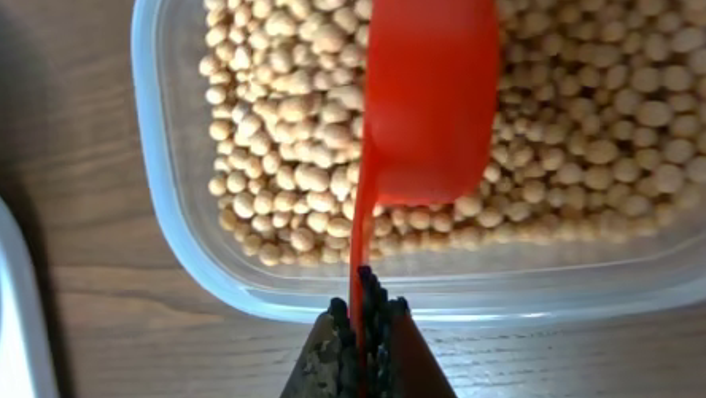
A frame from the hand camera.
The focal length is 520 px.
Seen from the camera, the beans located at 592,59 lies at a depth of 12.7 cm.
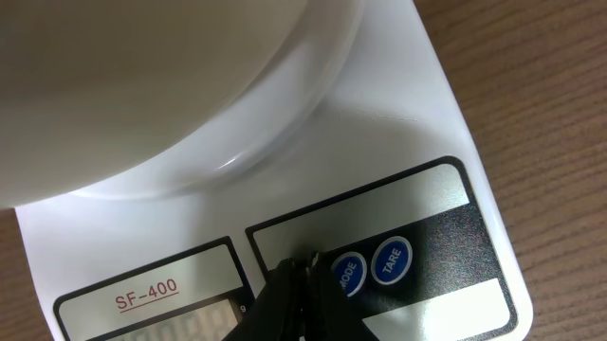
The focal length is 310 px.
Seen from the camera, the small white scale located at 446,142 lies at a depth of 8.9 cm.
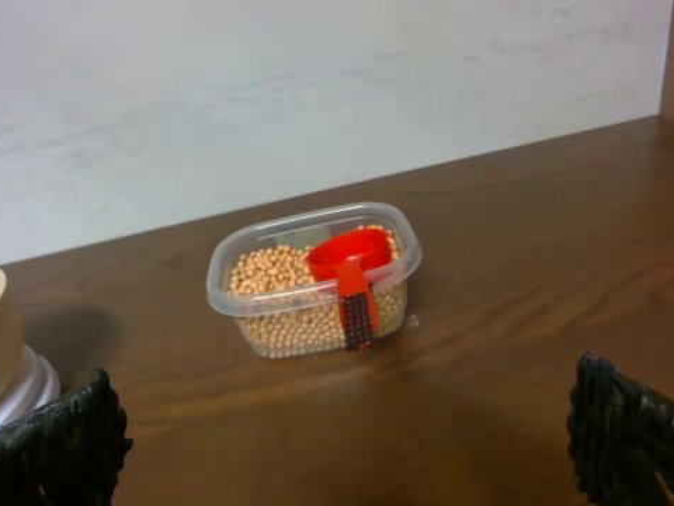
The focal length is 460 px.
Seen from the camera, the container located at 313,316 lies at a depth of 32.4 cm.
